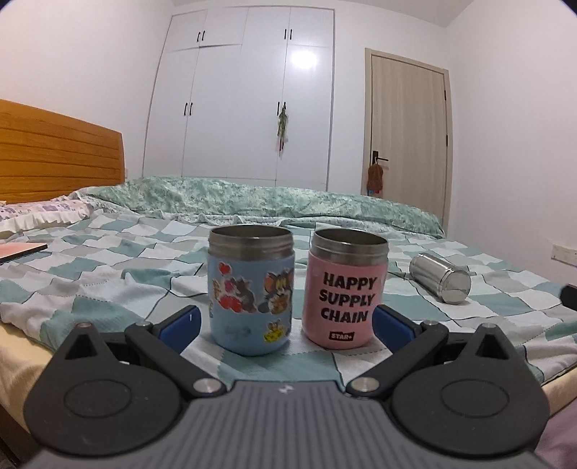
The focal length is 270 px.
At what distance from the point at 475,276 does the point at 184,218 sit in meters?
0.97

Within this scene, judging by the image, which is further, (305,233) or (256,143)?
(256,143)

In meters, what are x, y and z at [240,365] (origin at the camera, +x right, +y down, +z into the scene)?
(-0.039, 0.103, 0.205)

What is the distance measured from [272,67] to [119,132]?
1.43 m

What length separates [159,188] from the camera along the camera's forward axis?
117.3 cm

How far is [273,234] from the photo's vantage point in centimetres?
27.1

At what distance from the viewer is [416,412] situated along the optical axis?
45 millimetres

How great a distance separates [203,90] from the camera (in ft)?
6.92

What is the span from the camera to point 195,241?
0.71 m

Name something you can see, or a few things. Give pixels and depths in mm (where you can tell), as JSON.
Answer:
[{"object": "steel cup", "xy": [441, 277], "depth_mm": 391}, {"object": "bed", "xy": [108, 260]}, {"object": "pink cup", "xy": [346, 289], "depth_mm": 233}, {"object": "blue cartoon cup", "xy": [251, 294], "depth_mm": 214}, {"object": "reddish book", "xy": [20, 251]}]

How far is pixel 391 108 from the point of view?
6.943 feet

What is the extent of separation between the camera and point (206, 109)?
84.23 inches

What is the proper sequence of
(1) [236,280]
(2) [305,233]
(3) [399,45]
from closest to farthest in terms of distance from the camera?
1. (1) [236,280]
2. (2) [305,233]
3. (3) [399,45]

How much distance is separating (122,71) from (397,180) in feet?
8.37

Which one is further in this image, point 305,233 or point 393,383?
point 305,233

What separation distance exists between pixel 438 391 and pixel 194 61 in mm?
2817

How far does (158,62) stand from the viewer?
2.04 metres

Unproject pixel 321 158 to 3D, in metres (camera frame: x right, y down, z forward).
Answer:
(0.282, -0.696, 2.202)
